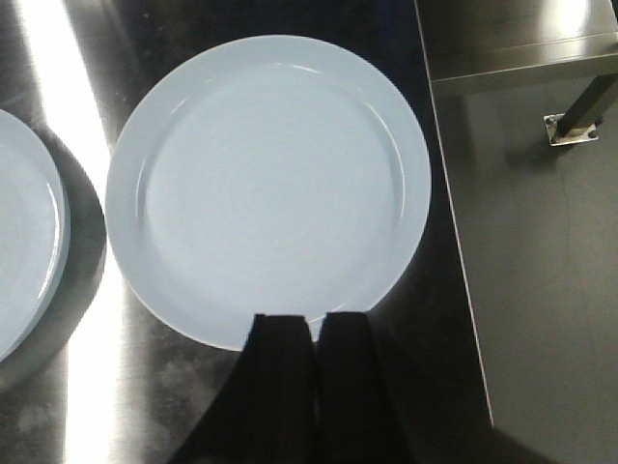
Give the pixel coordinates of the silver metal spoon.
not in view
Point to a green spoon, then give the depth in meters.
not in the image
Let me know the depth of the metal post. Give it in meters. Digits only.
0.923
